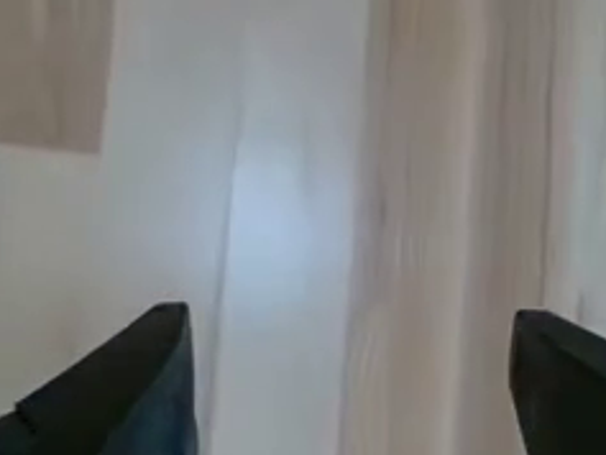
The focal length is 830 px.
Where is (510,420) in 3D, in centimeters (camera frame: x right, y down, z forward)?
(7.4, 6.9, 30.3)

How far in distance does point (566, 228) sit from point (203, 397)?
0.487 feet

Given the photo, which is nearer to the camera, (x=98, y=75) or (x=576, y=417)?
(x=576, y=417)

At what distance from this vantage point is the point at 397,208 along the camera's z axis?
292mm

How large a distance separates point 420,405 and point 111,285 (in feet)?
0.375

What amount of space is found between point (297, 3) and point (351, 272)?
9.4cm

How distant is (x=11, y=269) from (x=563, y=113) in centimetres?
20.6

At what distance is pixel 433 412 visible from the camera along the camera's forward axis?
0.293m

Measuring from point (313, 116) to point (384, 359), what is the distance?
8.7cm

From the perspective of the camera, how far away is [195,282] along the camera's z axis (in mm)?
268

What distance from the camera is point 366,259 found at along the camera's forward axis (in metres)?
0.287

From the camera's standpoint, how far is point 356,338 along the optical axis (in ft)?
0.936

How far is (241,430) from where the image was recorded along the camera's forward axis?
10.67 inches

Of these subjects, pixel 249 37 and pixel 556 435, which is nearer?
pixel 556 435

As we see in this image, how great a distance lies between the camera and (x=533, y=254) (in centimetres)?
30.9

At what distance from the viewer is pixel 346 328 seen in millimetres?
284

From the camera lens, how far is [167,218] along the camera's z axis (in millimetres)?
266

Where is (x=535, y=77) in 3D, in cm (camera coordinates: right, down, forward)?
(8.7, -5.6, 31.2)

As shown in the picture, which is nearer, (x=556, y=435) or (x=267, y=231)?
(x=556, y=435)

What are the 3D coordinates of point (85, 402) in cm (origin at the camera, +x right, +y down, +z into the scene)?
(-2.0, 1.6, 7.7)
